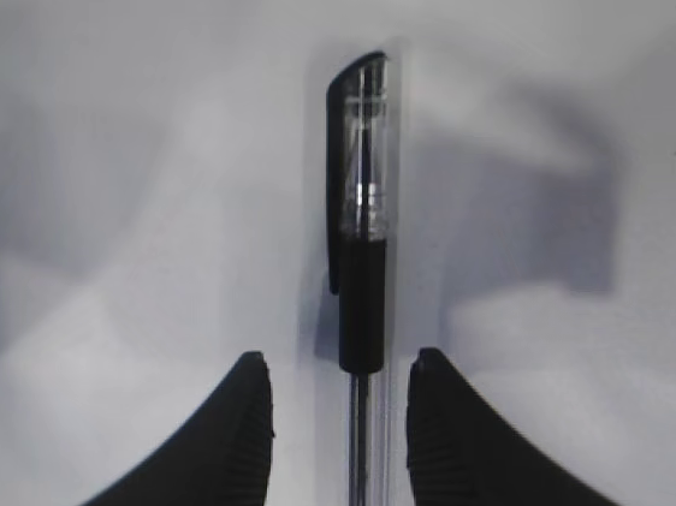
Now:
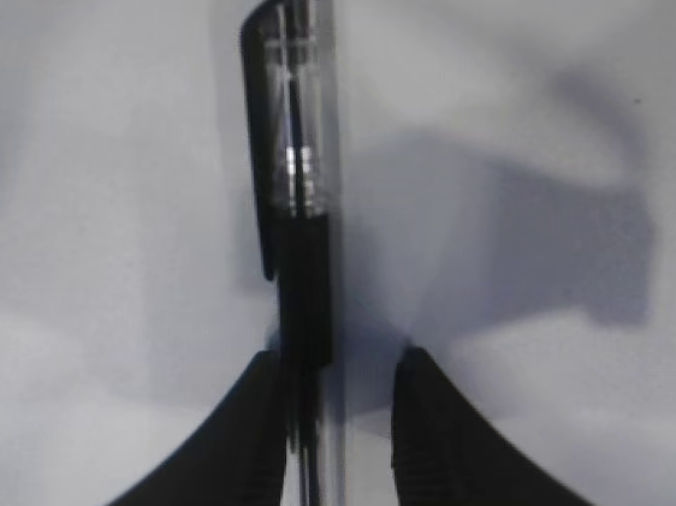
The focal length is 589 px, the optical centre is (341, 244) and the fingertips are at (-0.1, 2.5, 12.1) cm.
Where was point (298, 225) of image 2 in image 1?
[362, 247]
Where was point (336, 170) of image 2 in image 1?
[395, 199]
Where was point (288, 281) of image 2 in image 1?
[348, 296]
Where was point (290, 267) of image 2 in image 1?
[351, 283]
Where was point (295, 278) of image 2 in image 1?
[354, 293]
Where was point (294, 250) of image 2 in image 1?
[356, 268]
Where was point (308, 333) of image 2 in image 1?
[364, 339]
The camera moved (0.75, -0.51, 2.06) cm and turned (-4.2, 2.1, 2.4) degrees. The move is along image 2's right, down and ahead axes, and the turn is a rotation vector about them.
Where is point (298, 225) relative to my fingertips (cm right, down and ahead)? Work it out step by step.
In image 1: (362, 247)
Lens distortion: small
Corrected for the turn = (362, 247) rotated by (4.2, -2.1, -2.4) degrees = (340, 203)
Shift in x = 340 - 298 = 42 px
Pixels from centre = 340 - 341 = -1 px
Depth = (focal length · move right - pixels from centre · move ahead) / shift = (589 · 0.75 - (-1) · 2.06) / 42 = (441.75 - (-2.06)) / 42 = 443.81 / 42 = 10.6 cm
Right of the camera = (x - centre x) · depth / focal length = (298 - 341) · 10.6 / 589 = -0.8 cm
Down from the camera = (y - centre y) · depth / focal length = (225 - 244) · 10.6 / 589 = -0.3 cm
Offset = (right, down, depth) - fingertips = (-0.8, -0.3, 10.6) - (-0.1, 2.5, 12.1) = (-0.7, -2.8, -1.5) cm
Between the fingers? no
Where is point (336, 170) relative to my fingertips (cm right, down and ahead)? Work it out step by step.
In image 1: (395, 199)
Lens distortion: small
Corrected for the turn = (395, 199) rotated by (4.2, -2.1, -2.4) degrees = (371, 154)
Shift in x = 371 - 336 = 35 px
Pixels from centre = 371 - 341 = 30 px
Depth = (focal length · move right - pixels from centre · move ahead) / shift = (589 · 0.75 - 30 · 2.06) / 35 = (441.75 - 61.8) / 35 = 379.95 / 35 = 10.9 cm
Right of the camera = (x - centre x) · depth / focal length = (336 - 341) · 10.9 / 589 = -0.1 cm
Down from the camera = (y - centre y) · depth / focal length = (170 - 244) · 10.9 / 589 = -1.4 cm
Offset = (right, down, depth) - fingertips = (-0.1, -1.4, 10.9) - (-0.1, 2.5, 12.1) = (0.0, -3.9, -1.2) cm
Between the fingers? no
